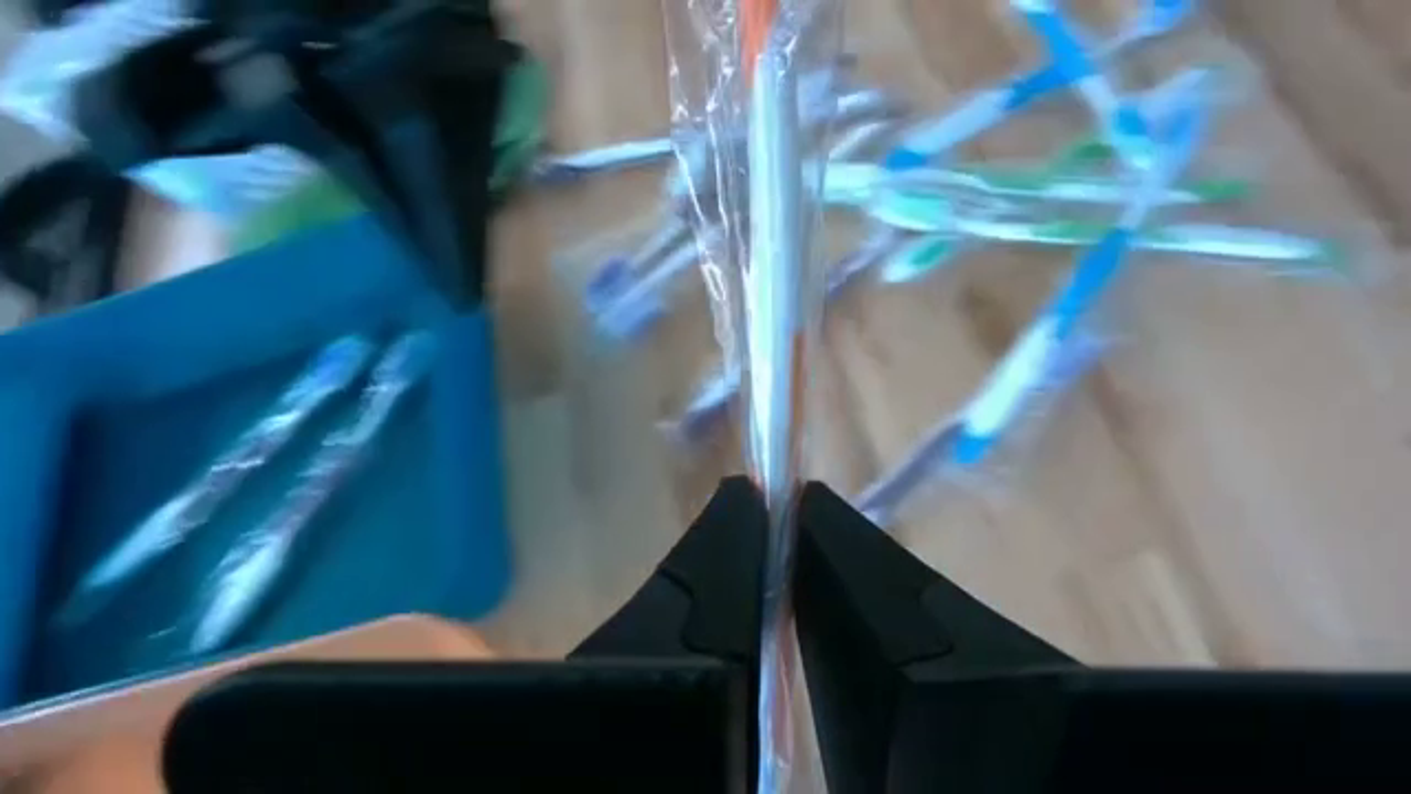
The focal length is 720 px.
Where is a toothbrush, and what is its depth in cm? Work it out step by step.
Pixel: (252, 563)
Edge pixels: (191, 652), (417, 334)
Size in pixels = √((417 − 191)² + (652 − 334)²) = 390 px
Real size ≈ 17.7 cm
Depth = focal length × real size / size in pixels = 720 × 17.7 / 390 = 32.7 cm
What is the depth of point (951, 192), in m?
0.327
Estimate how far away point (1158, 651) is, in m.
0.250
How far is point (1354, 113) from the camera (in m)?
0.311
